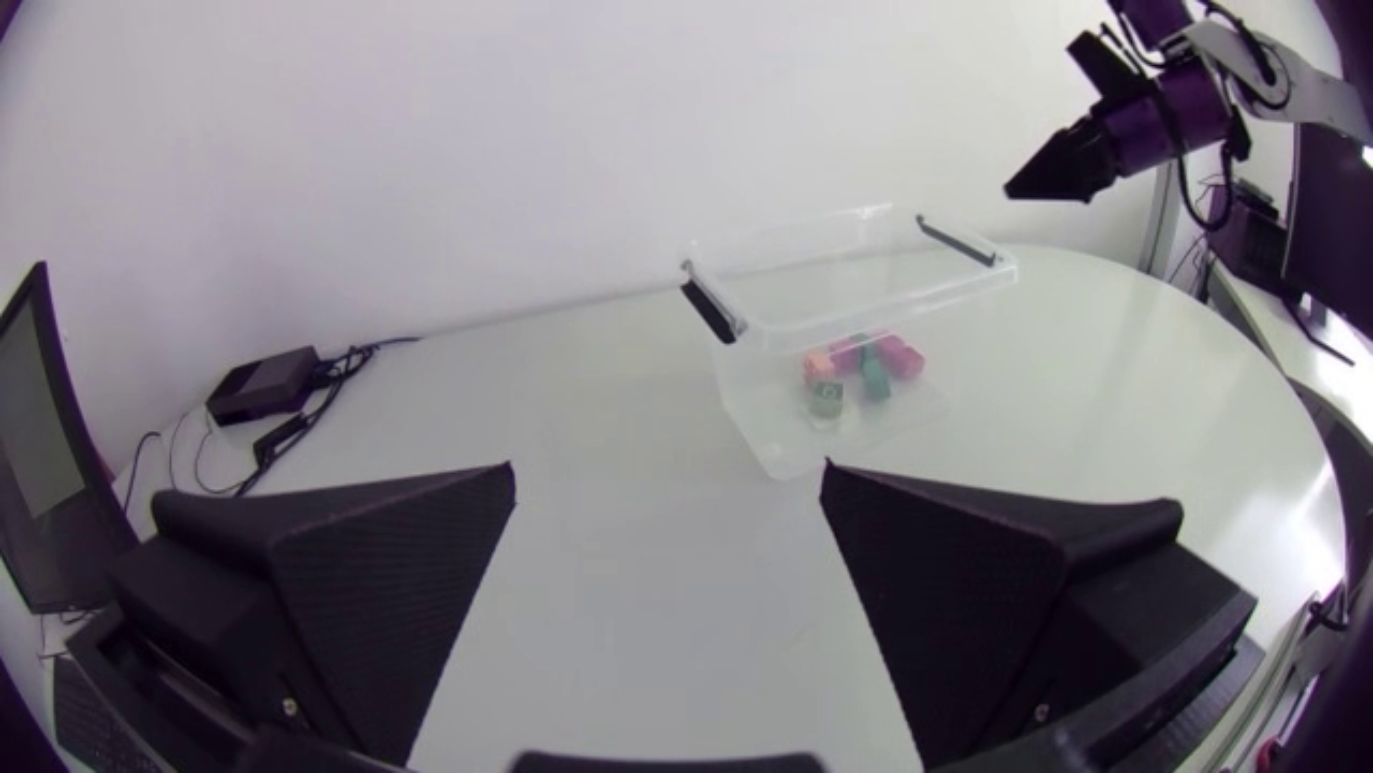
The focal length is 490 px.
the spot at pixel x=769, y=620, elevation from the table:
0 mm
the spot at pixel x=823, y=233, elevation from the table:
160 mm
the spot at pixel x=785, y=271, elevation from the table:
129 mm
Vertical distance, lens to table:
344 mm
